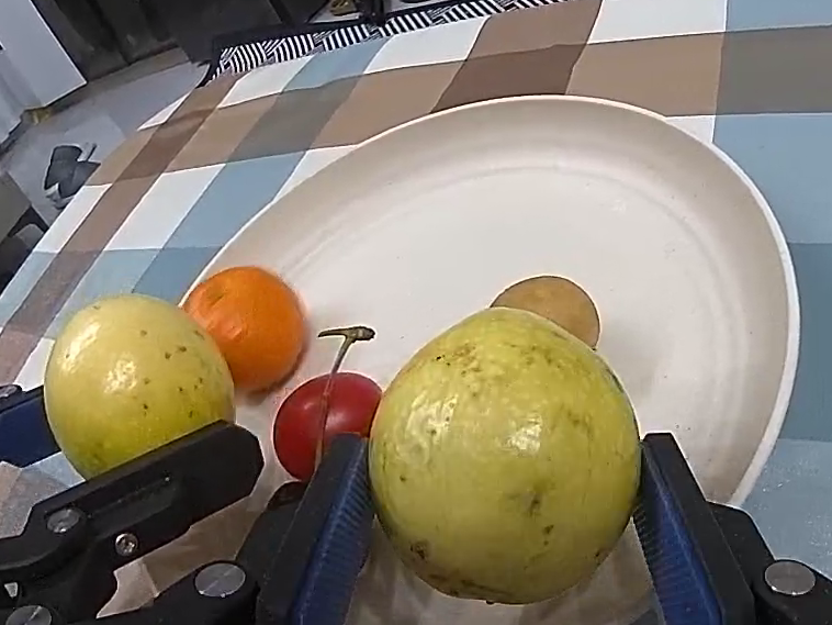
If this image were projected onto a thin screen and watched from in front of the screen, would the cherry tomato at pixel <302, 416> appear to the right or left of the yellow fruit at pixel <503, 436>?
[1] right
[2] left
[2] left
Project the centers of the orange at pixel <247, 307> and the yellow fruit at pixel <503, 436> onto the image's horizontal axis. Which end of the resulting interval, right or left, comes from the yellow fruit at pixel <503, 436>?
[1] left
[2] right
[2] right
What sign is the orange at pixel <247, 307>'s horizontal offset from centre if leftward counts as positive, negative or positive?
[1] positive
[2] negative
[1] positive
